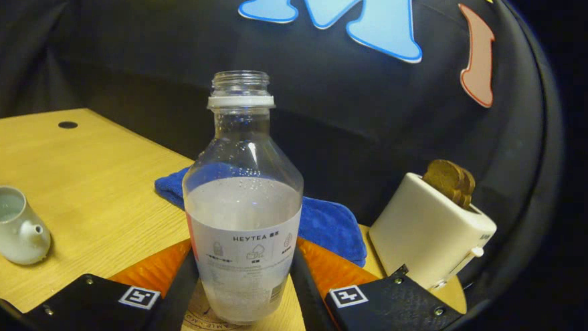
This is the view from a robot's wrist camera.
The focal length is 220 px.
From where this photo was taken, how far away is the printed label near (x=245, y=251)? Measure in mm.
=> 84
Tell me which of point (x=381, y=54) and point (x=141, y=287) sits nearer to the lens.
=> point (x=141, y=287)
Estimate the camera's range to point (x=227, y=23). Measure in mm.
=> 300
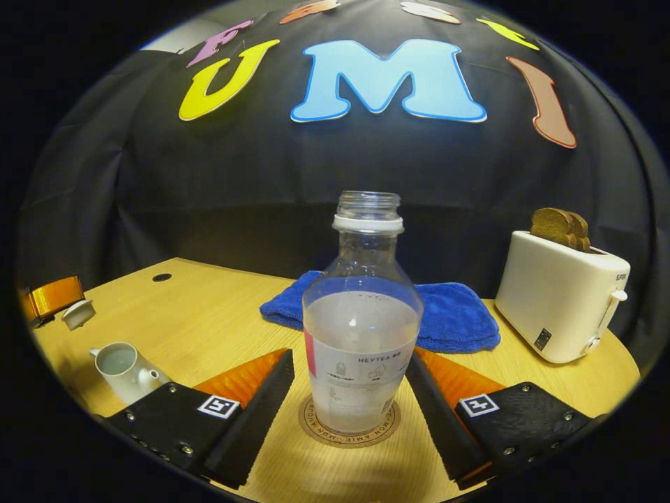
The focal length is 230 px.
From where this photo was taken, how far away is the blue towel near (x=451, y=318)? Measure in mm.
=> 270
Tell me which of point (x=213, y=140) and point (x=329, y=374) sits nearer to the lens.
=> point (x=329, y=374)
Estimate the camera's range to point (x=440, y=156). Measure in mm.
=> 301
